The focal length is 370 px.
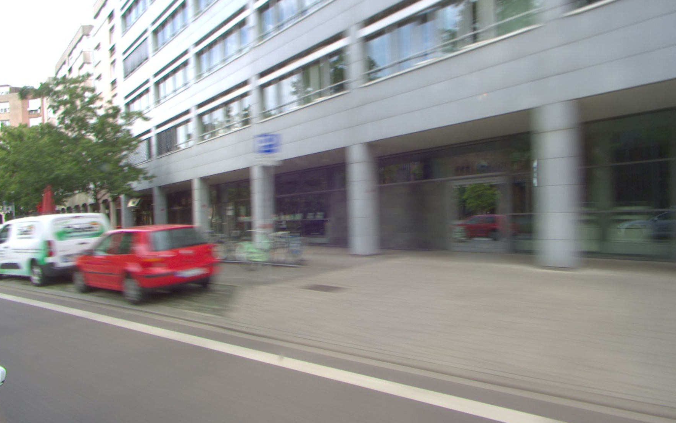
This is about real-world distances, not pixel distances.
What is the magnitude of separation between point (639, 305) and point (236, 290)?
714cm

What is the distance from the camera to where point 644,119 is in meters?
10.3

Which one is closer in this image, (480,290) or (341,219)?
(480,290)

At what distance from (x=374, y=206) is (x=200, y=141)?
12.7 meters

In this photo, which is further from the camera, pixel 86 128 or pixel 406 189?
pixel 86 128

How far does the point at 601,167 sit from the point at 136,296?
38.3ft

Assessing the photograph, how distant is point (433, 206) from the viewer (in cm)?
1354

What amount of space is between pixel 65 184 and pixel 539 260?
22.2 metres

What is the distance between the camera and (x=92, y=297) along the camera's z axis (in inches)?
308

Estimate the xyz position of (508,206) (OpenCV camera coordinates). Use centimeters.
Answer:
(534, -15, 1174)

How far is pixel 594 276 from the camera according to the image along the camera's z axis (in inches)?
310

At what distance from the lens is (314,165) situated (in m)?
17.3

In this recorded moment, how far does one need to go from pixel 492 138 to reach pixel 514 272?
505cm

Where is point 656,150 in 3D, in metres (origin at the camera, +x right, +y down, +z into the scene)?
(12.32, -2.28, 14.58)

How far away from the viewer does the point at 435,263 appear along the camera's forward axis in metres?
10.3

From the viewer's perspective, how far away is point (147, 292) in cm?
710

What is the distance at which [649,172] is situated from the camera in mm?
14666

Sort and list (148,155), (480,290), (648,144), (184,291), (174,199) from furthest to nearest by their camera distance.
1. (174,199)
2. (148,155)
3. (648,144)
4. (184,291)
5. (480,290)

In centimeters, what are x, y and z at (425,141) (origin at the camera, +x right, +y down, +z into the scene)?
(292, -221, 1251)

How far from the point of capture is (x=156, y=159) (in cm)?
2511

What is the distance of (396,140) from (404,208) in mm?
3184

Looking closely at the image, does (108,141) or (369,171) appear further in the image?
(108,141)

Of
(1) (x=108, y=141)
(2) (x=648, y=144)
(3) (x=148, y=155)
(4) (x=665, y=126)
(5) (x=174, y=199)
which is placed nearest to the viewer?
(4) (x=665, y=126)
